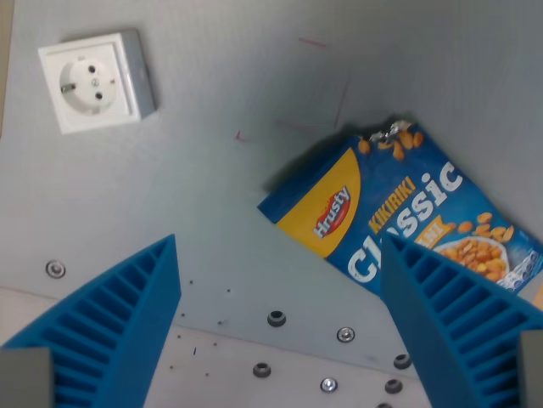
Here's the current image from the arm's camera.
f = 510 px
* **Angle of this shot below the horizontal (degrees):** 69
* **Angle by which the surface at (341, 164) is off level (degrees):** 2
